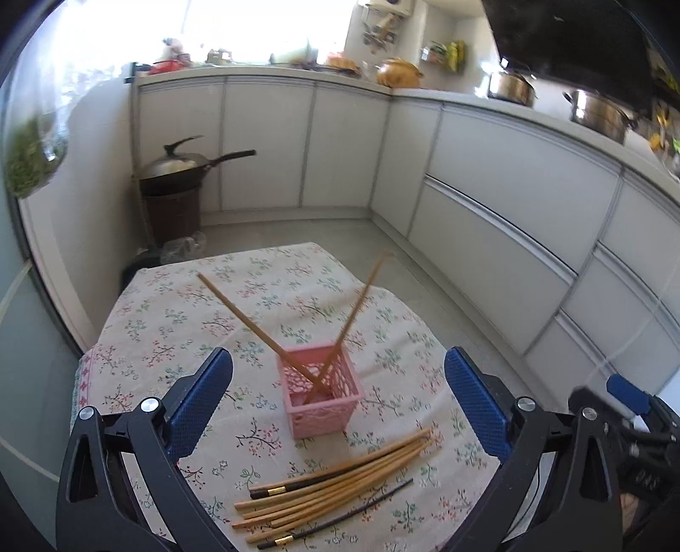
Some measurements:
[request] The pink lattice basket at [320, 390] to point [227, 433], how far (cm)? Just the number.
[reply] 13.3
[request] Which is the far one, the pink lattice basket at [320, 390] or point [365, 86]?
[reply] point [365, 86]
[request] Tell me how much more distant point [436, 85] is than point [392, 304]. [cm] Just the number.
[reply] 76.4
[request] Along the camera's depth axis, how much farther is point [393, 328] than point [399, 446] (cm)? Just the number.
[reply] 18.2
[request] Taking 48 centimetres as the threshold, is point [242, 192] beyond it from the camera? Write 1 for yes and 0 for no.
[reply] 1
